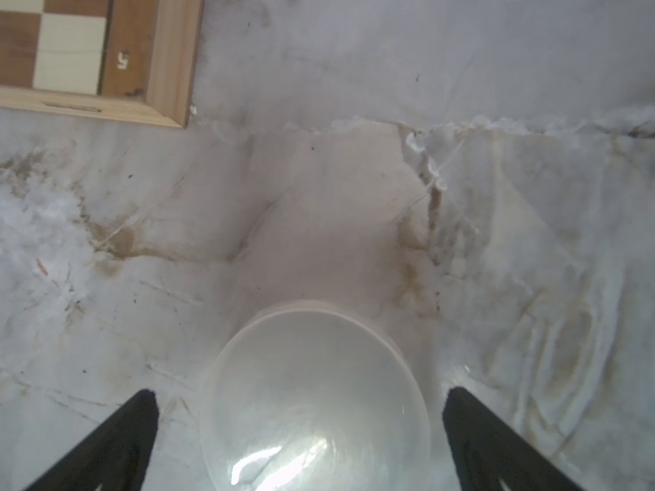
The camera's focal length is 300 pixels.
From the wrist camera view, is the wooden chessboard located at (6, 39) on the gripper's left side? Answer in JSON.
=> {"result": true}
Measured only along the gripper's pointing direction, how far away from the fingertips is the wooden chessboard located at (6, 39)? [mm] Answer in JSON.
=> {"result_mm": 61}
